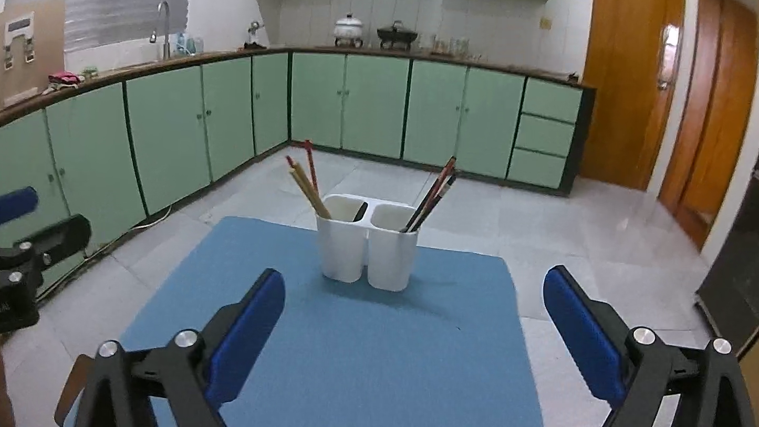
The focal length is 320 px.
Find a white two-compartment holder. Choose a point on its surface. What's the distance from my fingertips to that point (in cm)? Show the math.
Where the fingertips would meet: at (417, 265), depth ≈ 12.9 cm
White two-compartment holder: at (374, 242), depth ≈ 44.7 cm
Ahead = object depth - fingertip depth = 44.7 - 12.9 = 31.8 cm
Right of the fingertips ≈ -5.7 cm
Down from the fingertips ≈ 5.6 cm
Distance = √(ahead² + right² + down²) = √(31.8² + (-5.7)² + 5.6²) = 32.8 cm
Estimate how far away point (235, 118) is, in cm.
176.0
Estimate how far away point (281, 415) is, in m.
0.266
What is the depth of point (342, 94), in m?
2.199
